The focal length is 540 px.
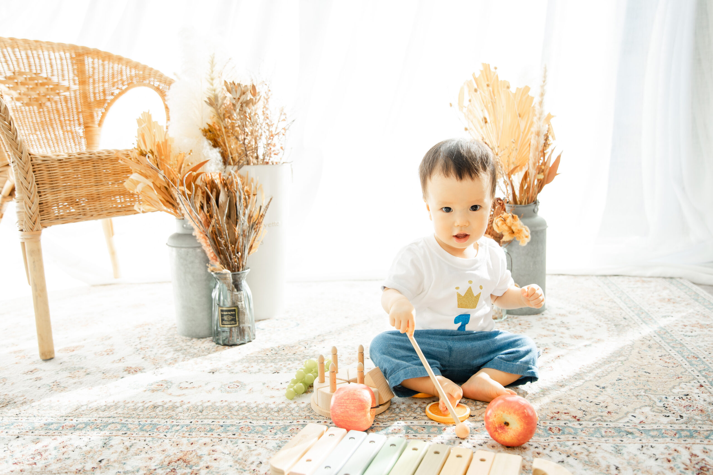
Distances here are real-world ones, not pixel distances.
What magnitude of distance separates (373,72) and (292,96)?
381 millimetres

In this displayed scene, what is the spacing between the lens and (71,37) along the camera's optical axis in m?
2.52

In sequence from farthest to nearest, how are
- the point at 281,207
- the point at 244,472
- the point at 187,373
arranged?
the point at 281,207 → the point at 187,373 → the point at 244,472

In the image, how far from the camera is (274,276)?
6.06ft

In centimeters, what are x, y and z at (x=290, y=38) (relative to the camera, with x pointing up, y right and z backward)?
(89, -30, -240)

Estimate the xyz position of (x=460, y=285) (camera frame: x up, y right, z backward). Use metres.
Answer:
(-0.12, 0.26, -1.34)

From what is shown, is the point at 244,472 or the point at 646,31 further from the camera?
the point at 646,31

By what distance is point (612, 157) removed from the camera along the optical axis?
96.0 inches

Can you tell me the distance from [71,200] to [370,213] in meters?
1.31

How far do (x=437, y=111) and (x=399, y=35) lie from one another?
0.38 metres

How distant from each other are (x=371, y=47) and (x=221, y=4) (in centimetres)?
69

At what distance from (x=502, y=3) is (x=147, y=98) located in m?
1.69

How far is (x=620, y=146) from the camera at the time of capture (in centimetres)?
242

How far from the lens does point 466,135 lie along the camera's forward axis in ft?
7.80

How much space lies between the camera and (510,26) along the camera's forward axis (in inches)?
92.4

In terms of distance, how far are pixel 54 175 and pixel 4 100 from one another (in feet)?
1.00

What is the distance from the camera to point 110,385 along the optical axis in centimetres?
139

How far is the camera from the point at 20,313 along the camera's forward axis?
2.04 metres

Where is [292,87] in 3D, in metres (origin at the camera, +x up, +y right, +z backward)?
(0.67, -0.29, -2.41)

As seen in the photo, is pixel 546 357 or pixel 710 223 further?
pixel 710 223

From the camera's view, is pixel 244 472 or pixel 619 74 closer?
pixel 244 472

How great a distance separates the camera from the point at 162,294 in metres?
2.21

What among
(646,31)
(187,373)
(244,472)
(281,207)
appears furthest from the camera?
(646,31)
